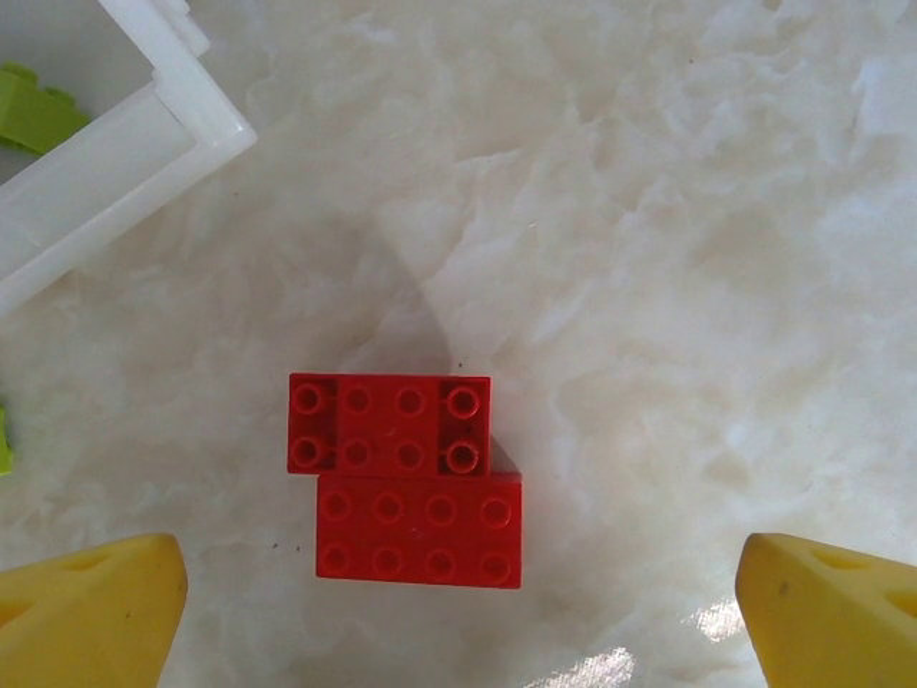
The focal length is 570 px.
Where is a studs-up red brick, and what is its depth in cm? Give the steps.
Location: (416, 509)
Opposite edges: (403, 581), (406, 376)
Apparent size = √((406 - 403)² + (581 - 376)²) = 205 px
Real size ≈ 6.2 cm
Distance from the camera = focal length · real size / apparent size = 570 · 6.2 / 205 = 17.2 cm
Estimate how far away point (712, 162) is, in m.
0.184
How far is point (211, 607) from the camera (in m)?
0.198
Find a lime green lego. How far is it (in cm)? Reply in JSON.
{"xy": [39, 121], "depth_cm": 18.8}
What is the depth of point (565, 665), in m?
0.183
